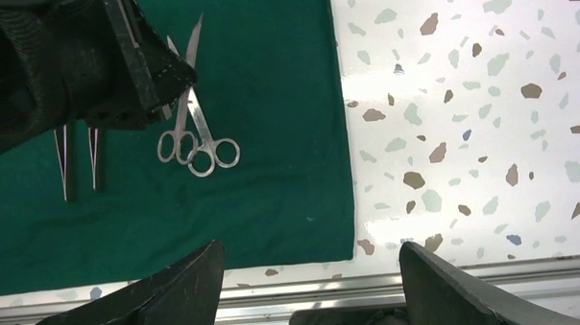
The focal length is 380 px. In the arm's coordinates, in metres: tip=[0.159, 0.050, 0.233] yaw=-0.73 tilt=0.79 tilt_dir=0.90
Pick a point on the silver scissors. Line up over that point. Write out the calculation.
Silver scissors: pixel (209, 145)
Where the gripper would land: (328, 205)
Gap right in the picture ≈ -0.116 m
Gap up in the picture ≈ 0.059 m
Picture right, in the arm's axes = (cos(yaw), sin(yaw)) = (cos(-0.73), sin(-0.73)) = (0.745, -0.667)
Picture up, in the arm's axes = (-sin(yaw), cos(yaw)) = (0.667, 0.745)
Move = gap right × picture right + gap up × picture up = -0.116 × (0.745, -0.667) + 0.059 × (0.667, 0.745) = (-0.047, 0.121) m
Goal = tip + move = (0.159, 0.050) + (-0.047, 0.121) = (0.112, 0.171) m
Distance to move = √((-0.047)² + 0.121²) = 0.130 m
Lined up to begin with (within 0.02 m)? 0.130 ≥ 0.02, so no
